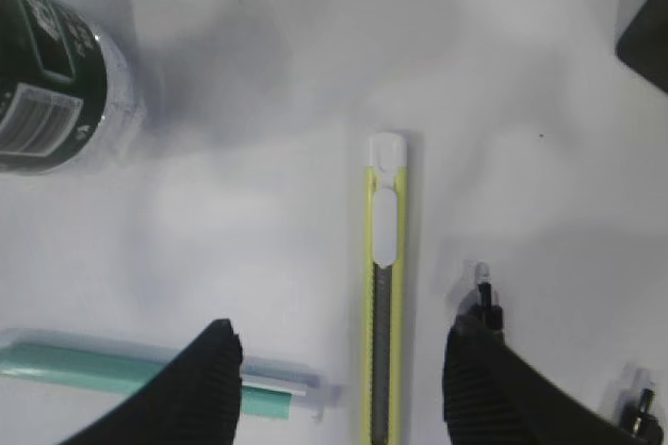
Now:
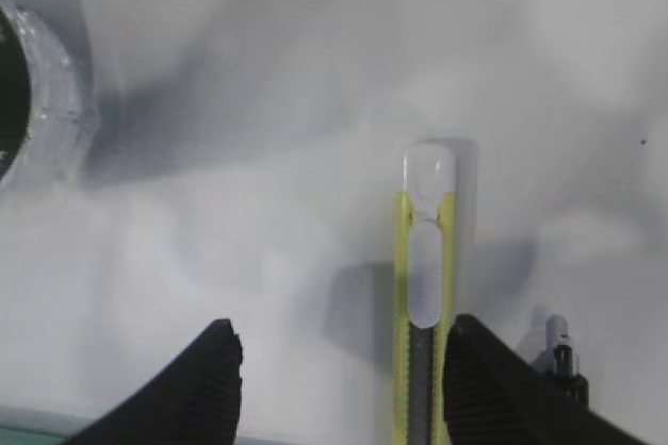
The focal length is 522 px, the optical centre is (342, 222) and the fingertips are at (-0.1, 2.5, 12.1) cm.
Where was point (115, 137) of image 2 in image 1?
[157, 124]
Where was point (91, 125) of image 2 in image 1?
[139, 114]
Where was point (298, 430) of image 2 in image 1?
[291, 350]
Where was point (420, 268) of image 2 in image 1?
[381, 222]
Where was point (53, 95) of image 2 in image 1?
[116, 91]
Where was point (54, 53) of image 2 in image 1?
[117, 58]
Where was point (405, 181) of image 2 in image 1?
[371, 158]
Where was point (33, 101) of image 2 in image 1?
[107, 94]
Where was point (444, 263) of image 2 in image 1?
[399, 219]
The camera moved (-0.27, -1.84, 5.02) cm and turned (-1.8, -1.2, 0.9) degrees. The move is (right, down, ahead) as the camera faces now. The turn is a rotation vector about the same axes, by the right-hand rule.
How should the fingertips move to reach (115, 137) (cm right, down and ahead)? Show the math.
Same point in image 1: (157, 124)
Lens distortion: small
Corrected for the turn = (157, 124) rotated by (1.8, 1.2, -0.9) degrees = (166, 111)
Disparity in x = 166 - 115 = 51 px
Pixels from centre = 166 - 342 = -176 px
Depth = (focal length · move right - pixels from centre · move ahead) / disparity = (522 · (-0.27) - (-176) · 5.02) / 51 = (-140.94 - (-883.52)) / 51 = 742.58 / 51 = 14.6 cm
Right of the camera = (x - centre x) · depth / focal length = (115 - 342) · 14.6 / 522 = -6.3 cm
Down from the camera = (y - centre y) · depth / focal length = (137 - 222) · 14.6 / 522 = -2.4 cm
From the fingertips = (right, down, depth) - fingertips = (-6.3, -2.4, 14.6) - (-0.1, 2.5, 12.1) = (-6.2, -4.9, 2.5) cm
If I closed now, would that point be between the fingertips? no
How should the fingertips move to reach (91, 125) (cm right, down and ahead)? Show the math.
Same point in image 1: (139, 114)
Lens distortion: small
Corrected for the turn = (139, 114) rotated by (1.8, 1.2, -0.9) degrees = (148, 101)
Disparity in x = 148 - 91 = 57 px
Pixels from centre = 148 - 342 = -194 px
Depth = (focal length · move right - pixels from centre · move ahead) / disparity = (522 · (-0.27) - (-194) · 5.02) / 57 = (-140.94 - (-973.88)) / 57 = 832.94 / 57 = 14.6 cm
Right of the camera = (x - centre x) · depth / focal length = (91 - 342) · 14.6 / 522 = -7.0 cm
Down from the camera = (y - centre y) · depth / focal length = (125 - 222) · 14.6 / 522 = -2.7 cm
From the fingertips = (right, down, depth) - fingertips = (-7.0, -2.7, 14.6) - (-0.1, 2.5, 12.1) = (-6.9, -5.2, 2.5) cm
If I closed now, would that point be between the fingertips? no
